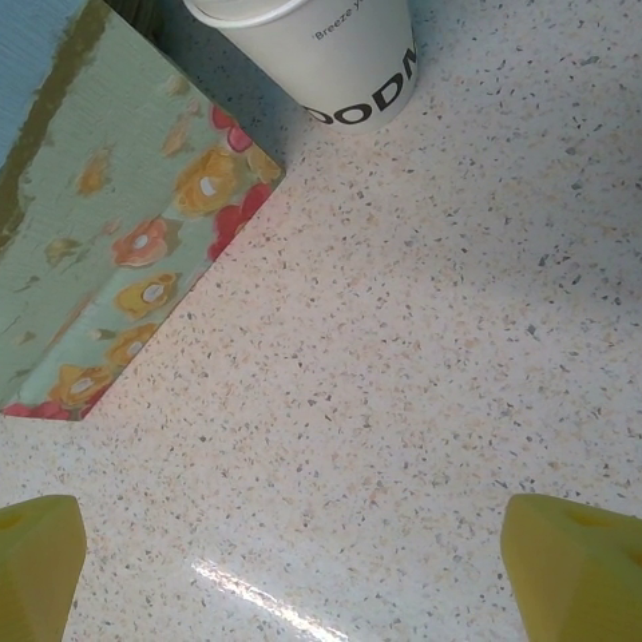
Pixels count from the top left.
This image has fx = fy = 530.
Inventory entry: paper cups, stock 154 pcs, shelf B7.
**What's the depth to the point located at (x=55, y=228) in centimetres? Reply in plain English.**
It's 23.1 cm away.

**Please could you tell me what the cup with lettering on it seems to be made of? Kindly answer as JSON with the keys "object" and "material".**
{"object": "cup", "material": "paper"}

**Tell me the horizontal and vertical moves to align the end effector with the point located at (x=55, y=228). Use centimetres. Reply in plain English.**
Move 10.3 cm left and 0.9 cm up.

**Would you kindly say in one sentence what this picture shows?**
The picture shows a white cup with printed lettering and a flower-patterned item on a speckled surface, with two yellow gripper fingers at the lower corners.

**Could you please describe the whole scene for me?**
A pale, speckled surface fills most of the view, with a white cup bearing dark lettering near the top. To the left is a green and blue item decorated with painted-looking flowers in red, orange and yellow. Two yellow gripper fingers show at the lower corners, and a bright reflection shines on the surface between them.

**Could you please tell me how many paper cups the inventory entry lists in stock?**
The entry lists 154 pcs in stock.

